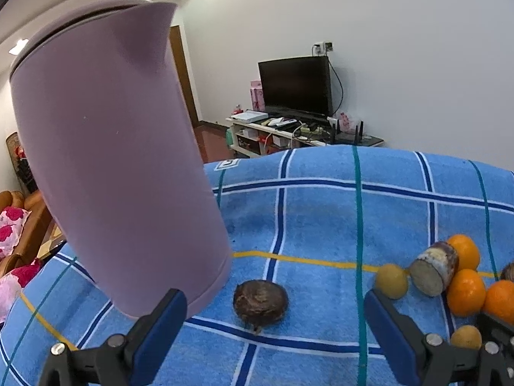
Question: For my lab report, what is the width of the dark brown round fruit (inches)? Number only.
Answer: 1.6

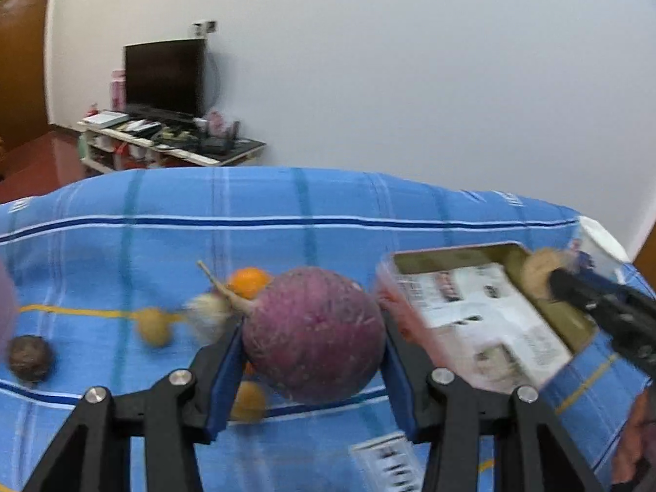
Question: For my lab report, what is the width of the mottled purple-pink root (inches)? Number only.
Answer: 1.9

